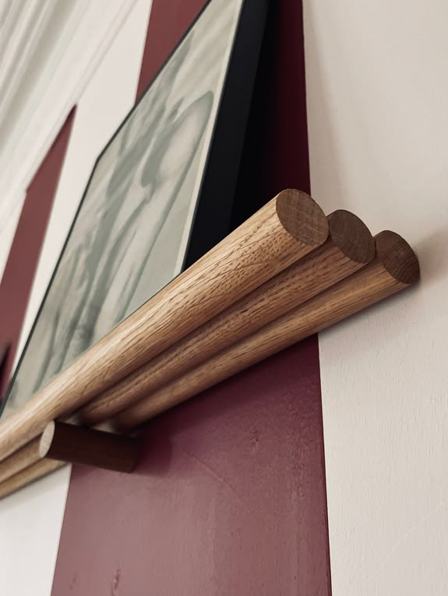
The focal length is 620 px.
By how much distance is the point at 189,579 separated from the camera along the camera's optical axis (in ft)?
1.65

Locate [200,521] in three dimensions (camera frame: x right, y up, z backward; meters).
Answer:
(-0.02, -0.18, -0.52)

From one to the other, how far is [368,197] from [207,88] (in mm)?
284

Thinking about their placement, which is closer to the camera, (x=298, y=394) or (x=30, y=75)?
(x=298, y=394)

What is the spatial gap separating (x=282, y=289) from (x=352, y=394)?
86mm

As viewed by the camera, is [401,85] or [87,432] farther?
[87,432]

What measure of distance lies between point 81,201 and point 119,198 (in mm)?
218

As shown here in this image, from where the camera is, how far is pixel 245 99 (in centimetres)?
61

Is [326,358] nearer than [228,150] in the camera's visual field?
Yes

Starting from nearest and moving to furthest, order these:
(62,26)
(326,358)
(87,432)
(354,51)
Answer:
(326,358)
(354,51)
(87,432)
(62,26)

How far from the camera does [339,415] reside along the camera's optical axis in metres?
0.42

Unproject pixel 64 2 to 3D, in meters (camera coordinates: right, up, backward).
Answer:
(-0.42, 0.77, -1.58)

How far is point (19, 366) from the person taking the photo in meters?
0.96

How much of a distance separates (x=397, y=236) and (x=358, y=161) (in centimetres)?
11

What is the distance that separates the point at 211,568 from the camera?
483 millimetres

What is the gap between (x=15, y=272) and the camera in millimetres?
1613

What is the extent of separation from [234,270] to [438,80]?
0.20 metres

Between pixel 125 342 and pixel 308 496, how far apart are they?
0.18 m

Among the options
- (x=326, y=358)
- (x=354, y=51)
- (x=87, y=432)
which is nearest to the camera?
(x=326, y=358)

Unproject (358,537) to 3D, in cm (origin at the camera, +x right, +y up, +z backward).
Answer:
(8, -14, -37)

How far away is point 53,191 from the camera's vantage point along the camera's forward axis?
150cm

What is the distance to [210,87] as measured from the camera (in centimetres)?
65

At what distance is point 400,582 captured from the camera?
335mm
